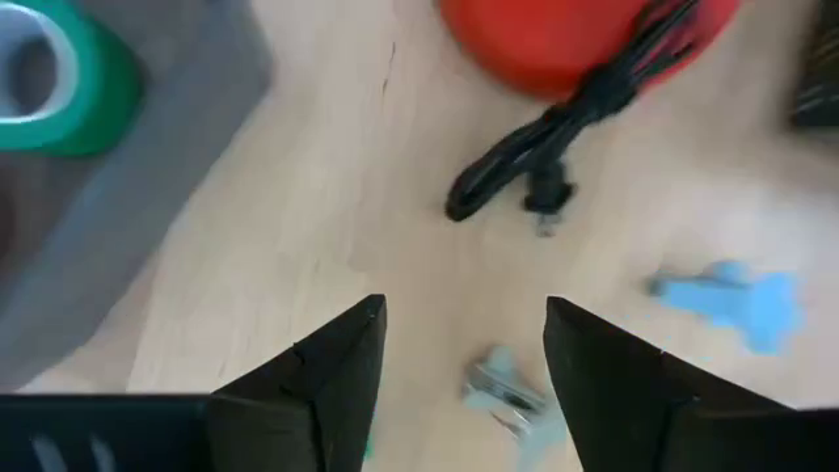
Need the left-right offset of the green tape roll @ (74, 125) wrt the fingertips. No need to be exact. 14 cm left
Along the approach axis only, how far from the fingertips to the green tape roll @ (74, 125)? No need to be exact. approx. 6 cm
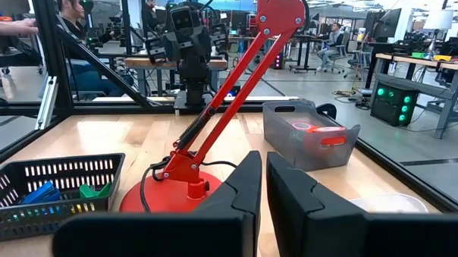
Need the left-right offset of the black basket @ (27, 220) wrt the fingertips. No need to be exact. 26 cm left
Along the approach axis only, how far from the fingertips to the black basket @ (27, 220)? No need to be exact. approx. 13 cm
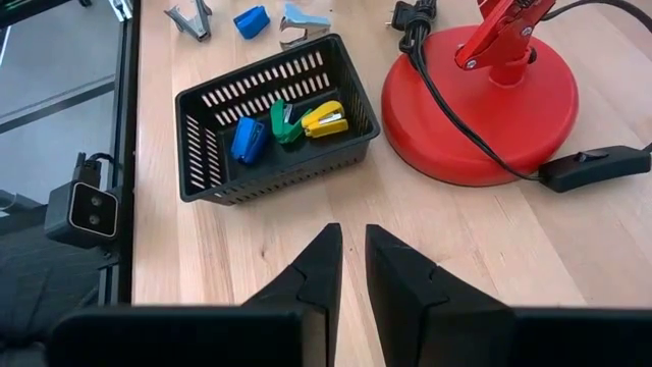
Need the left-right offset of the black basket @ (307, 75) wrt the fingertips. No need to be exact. 3 cm left
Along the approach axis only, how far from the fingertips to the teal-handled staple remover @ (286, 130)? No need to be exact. approx. 20 cm
